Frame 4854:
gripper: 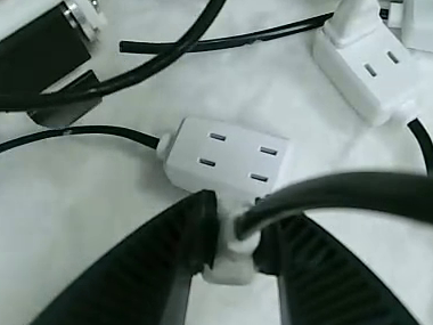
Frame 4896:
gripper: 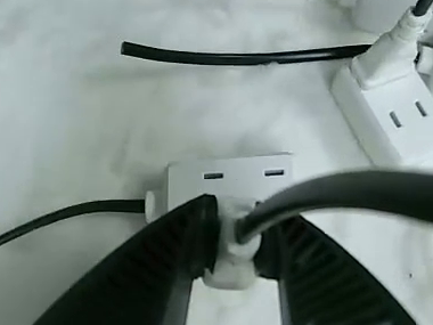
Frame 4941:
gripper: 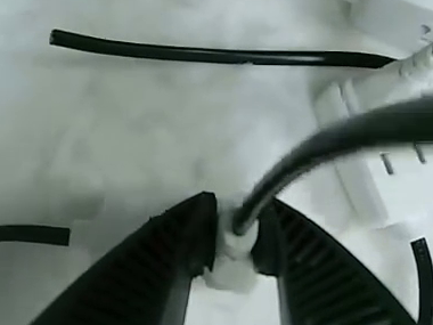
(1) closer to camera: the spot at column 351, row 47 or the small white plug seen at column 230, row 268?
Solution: small white plug seen at column 230, row 268
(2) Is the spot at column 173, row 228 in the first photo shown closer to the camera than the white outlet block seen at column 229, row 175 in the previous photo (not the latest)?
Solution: yes
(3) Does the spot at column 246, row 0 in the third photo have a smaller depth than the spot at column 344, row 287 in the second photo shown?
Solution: no
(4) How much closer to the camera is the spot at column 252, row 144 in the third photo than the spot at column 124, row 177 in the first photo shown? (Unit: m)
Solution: 0.051
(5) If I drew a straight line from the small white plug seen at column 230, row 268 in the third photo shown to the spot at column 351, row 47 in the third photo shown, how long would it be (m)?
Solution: 0.100
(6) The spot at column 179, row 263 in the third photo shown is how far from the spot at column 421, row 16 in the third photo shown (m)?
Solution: 0.118
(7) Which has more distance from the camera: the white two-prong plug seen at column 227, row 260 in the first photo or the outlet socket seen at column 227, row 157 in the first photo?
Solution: outlet socket
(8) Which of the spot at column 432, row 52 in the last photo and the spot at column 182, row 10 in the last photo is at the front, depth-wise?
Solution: spot at column 432, row 52 in the last photo
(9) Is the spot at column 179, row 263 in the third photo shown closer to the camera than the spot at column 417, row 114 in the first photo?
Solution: yes
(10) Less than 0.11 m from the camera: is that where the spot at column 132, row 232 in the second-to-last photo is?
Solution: no
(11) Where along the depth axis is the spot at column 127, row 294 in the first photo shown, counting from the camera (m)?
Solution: 0.098
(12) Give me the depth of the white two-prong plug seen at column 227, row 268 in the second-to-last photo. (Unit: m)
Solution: 0.129
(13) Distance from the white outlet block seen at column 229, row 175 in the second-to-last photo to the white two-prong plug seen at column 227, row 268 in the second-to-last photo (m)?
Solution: 0.056
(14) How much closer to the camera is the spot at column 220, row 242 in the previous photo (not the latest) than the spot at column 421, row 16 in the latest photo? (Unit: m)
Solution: 0.036
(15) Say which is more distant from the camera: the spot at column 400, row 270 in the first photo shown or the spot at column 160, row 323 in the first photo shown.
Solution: spot at column 400, row 270 in the first photo shown
